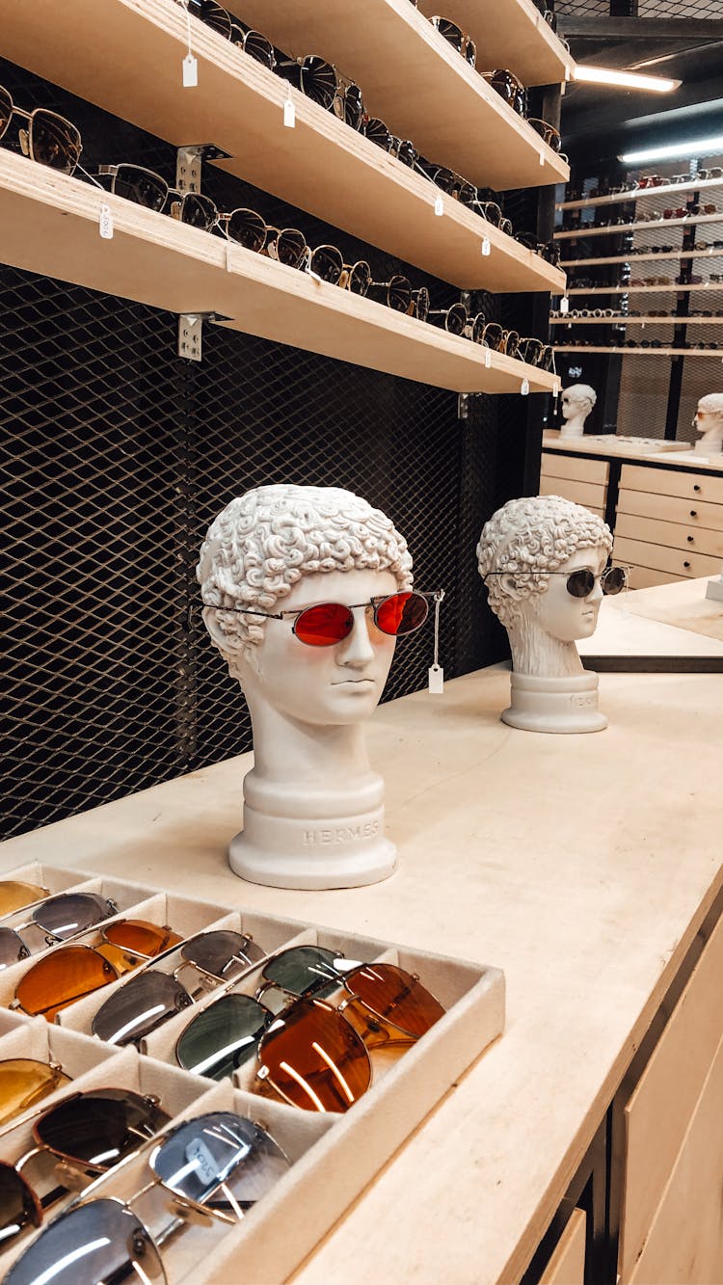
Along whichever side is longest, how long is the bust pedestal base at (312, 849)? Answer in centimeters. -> 12.8
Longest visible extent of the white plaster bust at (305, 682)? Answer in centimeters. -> 29.9
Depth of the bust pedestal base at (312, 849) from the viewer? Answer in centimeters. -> 114.3
